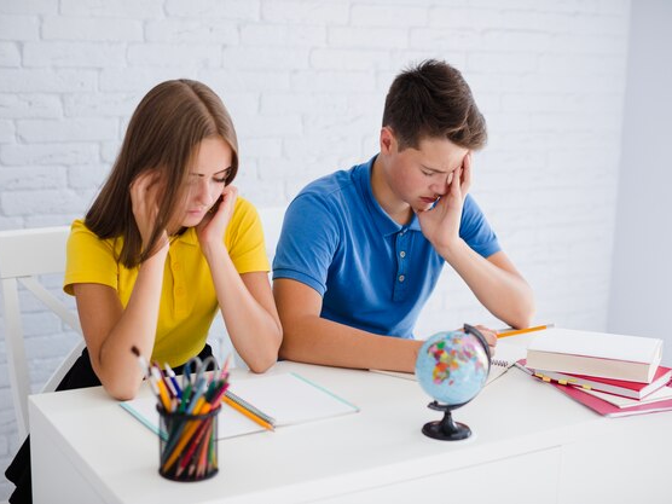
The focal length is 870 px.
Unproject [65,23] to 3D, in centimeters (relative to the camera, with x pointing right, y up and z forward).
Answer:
(-69, 59, 225)

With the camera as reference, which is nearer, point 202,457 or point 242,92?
point 202,457

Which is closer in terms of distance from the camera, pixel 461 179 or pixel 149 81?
pixel 461 179

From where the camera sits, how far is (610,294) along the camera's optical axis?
340 centimetres

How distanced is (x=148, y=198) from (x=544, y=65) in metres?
1.98

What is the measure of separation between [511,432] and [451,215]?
2.00 ft

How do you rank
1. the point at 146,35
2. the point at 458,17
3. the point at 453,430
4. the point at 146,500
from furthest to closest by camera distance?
the point at 458,17
the point at 146,35
the point at 453,430
the point at 146,500

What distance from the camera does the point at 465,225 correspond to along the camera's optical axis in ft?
6.36

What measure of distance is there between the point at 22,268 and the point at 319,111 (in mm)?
1204

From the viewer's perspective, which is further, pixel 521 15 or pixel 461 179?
pixel 521 15

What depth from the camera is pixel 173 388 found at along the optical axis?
3.66 ft

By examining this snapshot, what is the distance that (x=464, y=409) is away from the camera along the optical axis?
4.38 ft

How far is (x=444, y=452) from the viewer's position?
1171 millimetres

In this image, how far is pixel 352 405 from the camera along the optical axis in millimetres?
1338

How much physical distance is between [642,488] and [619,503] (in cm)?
6

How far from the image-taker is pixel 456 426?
1235 mm

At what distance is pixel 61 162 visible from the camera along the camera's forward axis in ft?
7.57

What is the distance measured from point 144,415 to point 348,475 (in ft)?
1.13

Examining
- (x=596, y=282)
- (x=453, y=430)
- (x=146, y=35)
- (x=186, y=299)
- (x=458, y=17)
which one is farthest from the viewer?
(x=596, y=282)

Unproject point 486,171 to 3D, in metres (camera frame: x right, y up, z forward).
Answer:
(0.53, 0.28, 3.03)

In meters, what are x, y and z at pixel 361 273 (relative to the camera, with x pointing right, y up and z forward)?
(0.05, -0.04, 1.79)

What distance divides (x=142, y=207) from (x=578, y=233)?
2.19m

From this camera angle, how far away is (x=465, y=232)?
1.95 meters
